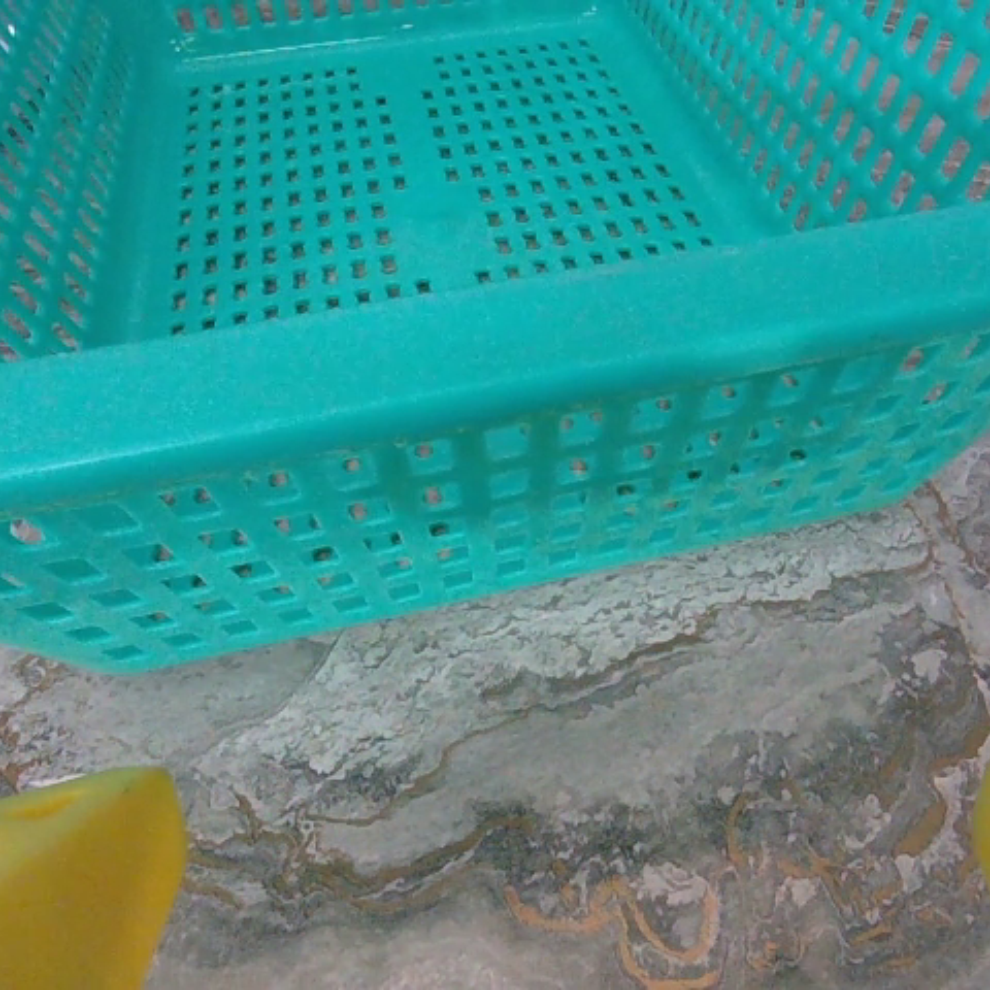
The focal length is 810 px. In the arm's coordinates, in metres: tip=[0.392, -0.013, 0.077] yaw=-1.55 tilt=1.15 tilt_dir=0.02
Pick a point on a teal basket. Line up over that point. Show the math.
Teal basket: pixel (273, 382)
Where the gripper would land: (582, 925)
Error right in the picture ≈ -0.028 m
Error up in the picture ≈ 0.023 m
Picture right, in the arm's axes = (cos(yaw), sin(yaw)) = (cos(-1.55), sin(-1.55)) = (0.021, -1.000)
Picture up, in the arm's axes = (-sin(yaw), cos(yaw)) = (1.000, 0.021)
Move = error right · picture right + error up · picture up = -0.028 · (0.021, -1.000) + 0.023 · (1.000, 0.021) = (0.022, 0.028) m
Goal = tip + move = (0.392, -0.013) + (0.022, 0.028) = (0.414, 0.015) m
Distance to move = √(0.022² + 0.028²) = 0.036 m
Already lined up (within 0.02 m)? 0.036 ≥ 0.02, so no
